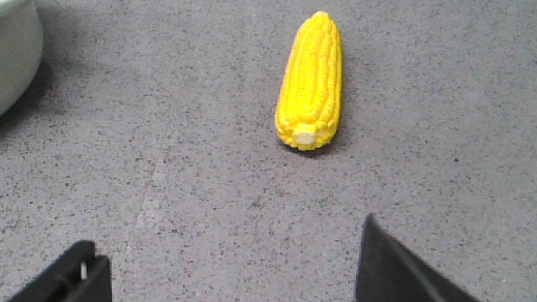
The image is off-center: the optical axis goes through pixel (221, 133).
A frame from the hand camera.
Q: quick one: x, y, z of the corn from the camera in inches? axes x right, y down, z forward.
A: 2.8, -1.2, 15.7
